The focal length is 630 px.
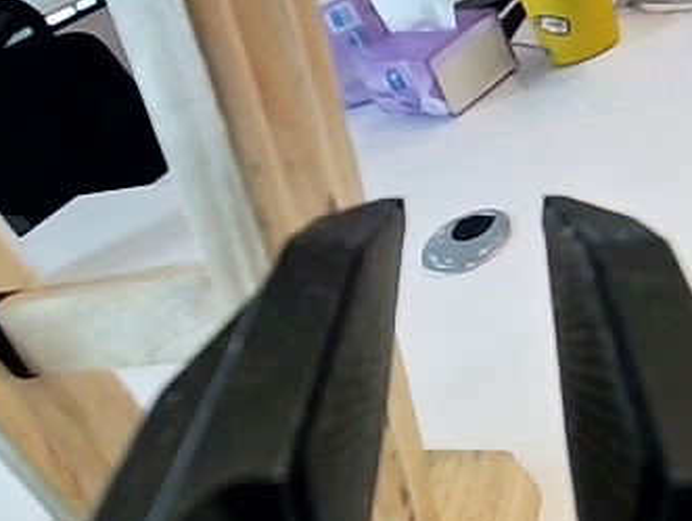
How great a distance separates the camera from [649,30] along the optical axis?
0.482 meters

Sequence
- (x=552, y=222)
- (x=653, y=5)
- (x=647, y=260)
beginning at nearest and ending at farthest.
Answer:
(x=647, y=260) → (x=552, y=222) → (x=653, y=5)

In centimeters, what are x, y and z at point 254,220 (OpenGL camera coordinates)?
(-1.6, 0.7, -11.5)

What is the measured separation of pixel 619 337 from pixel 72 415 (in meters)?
0.204

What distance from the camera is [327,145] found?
0.408 ft

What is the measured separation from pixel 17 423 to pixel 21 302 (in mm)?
41

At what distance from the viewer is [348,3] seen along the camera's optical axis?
62.4 cm

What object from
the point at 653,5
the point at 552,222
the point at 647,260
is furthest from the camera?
the point at 653,5

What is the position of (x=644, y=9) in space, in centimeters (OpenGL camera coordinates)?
(27.0, 22.8, -52.5)

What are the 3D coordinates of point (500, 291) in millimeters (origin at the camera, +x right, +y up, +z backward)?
(79, -16, -319)

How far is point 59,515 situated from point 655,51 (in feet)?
1.511

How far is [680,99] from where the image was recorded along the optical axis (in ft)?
1.226

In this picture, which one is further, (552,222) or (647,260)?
(552,222)

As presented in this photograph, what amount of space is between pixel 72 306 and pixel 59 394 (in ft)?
0.168

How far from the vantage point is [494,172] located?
0.424 metres

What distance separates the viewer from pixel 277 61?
0.112 metres

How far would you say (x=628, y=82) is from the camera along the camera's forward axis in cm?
42.9

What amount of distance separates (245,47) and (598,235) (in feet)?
0.216

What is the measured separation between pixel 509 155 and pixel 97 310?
12.63 inches

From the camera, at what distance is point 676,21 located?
471 millimetres

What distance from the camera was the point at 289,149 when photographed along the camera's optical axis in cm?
11.7

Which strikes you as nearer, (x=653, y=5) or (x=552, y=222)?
(x=552, y=222)
